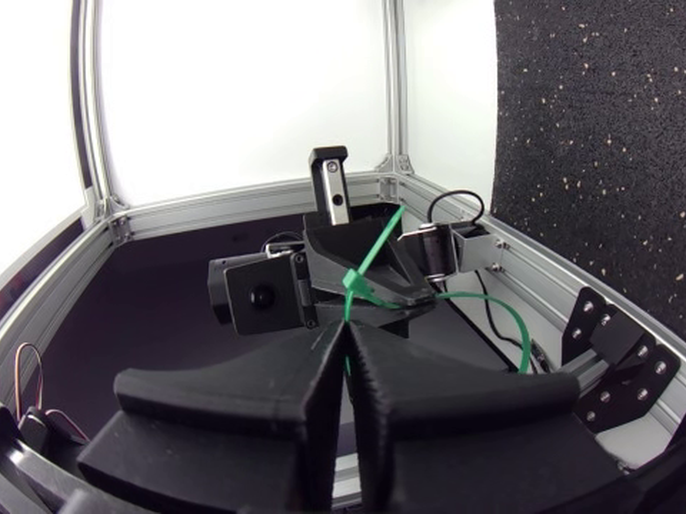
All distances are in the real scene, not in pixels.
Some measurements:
dist point x=139, y=160 to point x=575, y=6 = 88 centimetres
camera depth of point x=223, y=82 = 63 centimetres
point x=139, y=160 distance to camera = 65 centimetres
range point x=370, y=100 to point x=335, y=12 = 25 centimetres
point x=83, y=220 distance to camera = 55 centimetres
point x=370, y=100 vs point x=575, y=6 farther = point x=370, y=100
